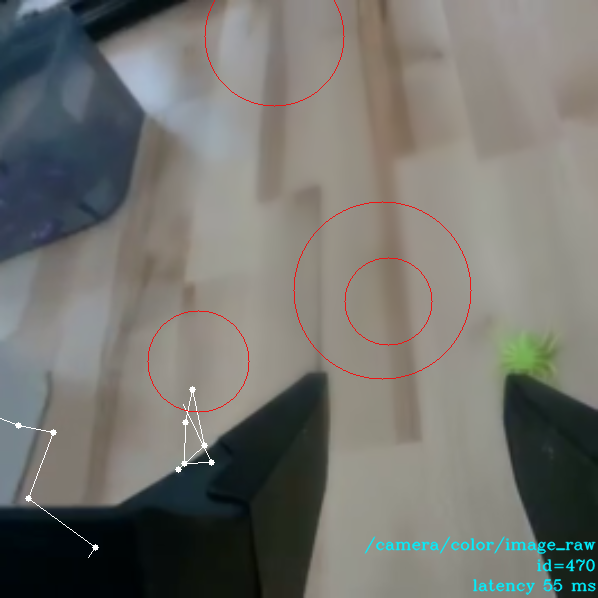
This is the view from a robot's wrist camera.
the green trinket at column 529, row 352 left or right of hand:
Right
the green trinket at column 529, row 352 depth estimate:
213 millimetres
